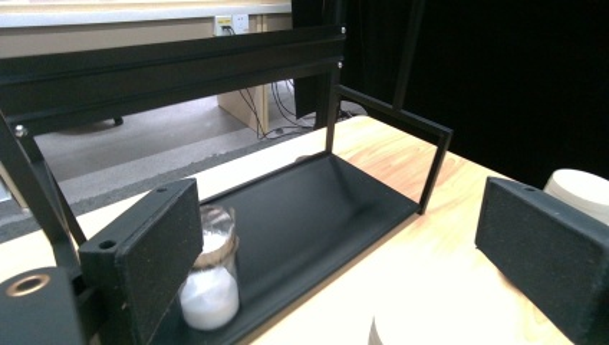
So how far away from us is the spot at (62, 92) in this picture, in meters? around 0.267 m
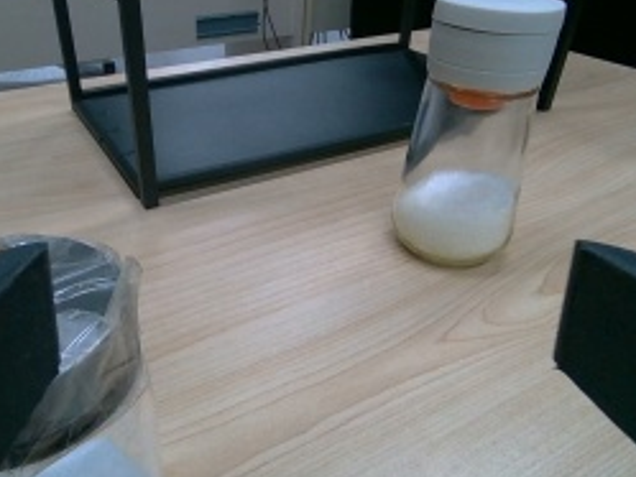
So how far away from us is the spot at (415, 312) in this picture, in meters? around 0.299 m
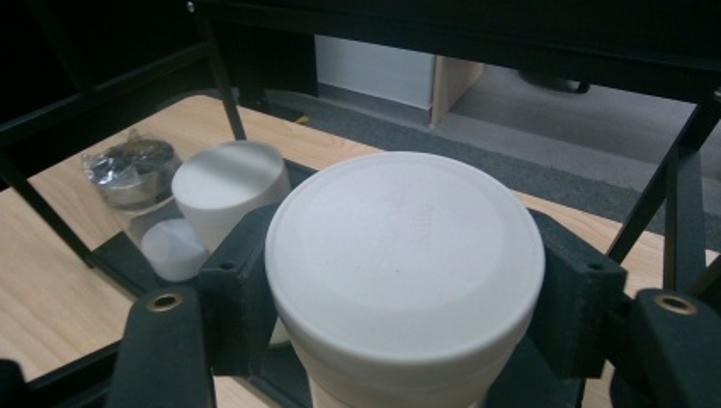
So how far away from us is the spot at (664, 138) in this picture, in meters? around 1.557 m
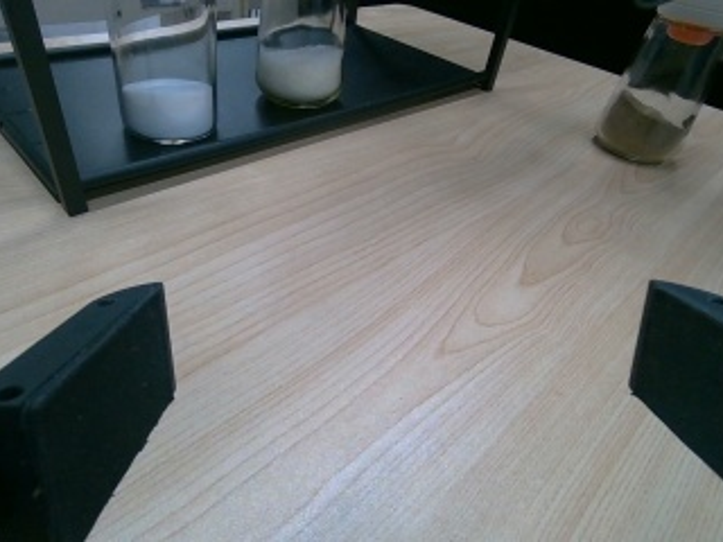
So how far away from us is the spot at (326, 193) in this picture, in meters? around 0.323 m
